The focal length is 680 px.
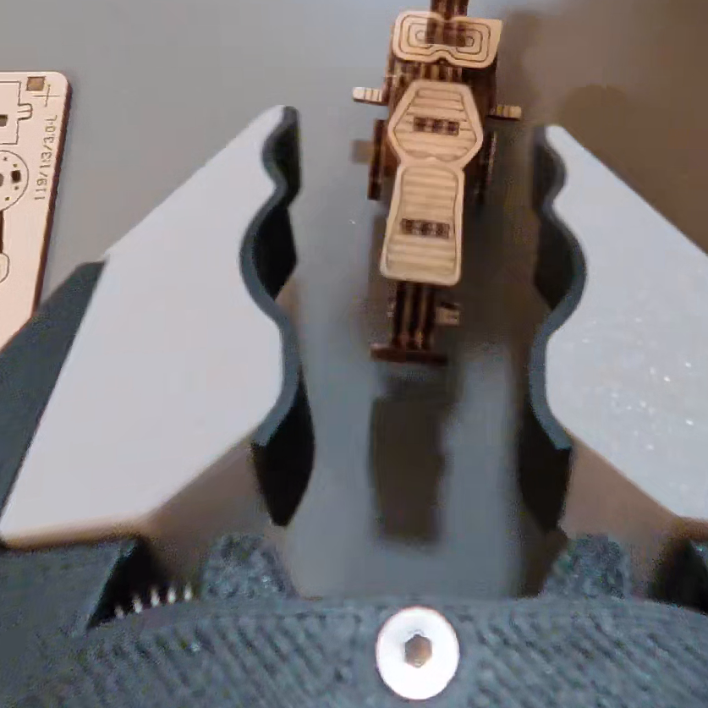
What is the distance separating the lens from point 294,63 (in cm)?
17.2

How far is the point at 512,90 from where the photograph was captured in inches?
6.62

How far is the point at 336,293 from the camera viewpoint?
6.53 inches

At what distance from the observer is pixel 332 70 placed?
171 millimetres

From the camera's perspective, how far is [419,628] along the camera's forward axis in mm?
59

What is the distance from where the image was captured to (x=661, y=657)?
55 mm

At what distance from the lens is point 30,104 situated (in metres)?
0.172
